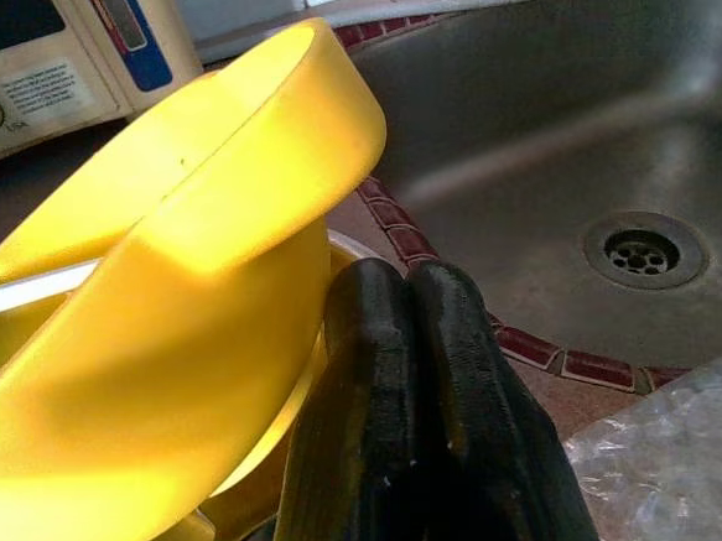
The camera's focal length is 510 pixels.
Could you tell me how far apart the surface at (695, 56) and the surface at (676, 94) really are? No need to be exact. 3 centimeters.
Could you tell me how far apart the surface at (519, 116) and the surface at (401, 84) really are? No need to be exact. 12 centimeters.
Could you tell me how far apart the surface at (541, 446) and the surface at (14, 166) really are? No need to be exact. 32 centimeters.
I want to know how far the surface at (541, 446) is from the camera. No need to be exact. 6 centimeters.
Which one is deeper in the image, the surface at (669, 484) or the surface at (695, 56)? The surface at (695, 56).
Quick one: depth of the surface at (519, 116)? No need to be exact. 43 centimeters.
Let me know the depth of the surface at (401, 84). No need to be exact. 38 centimeters.
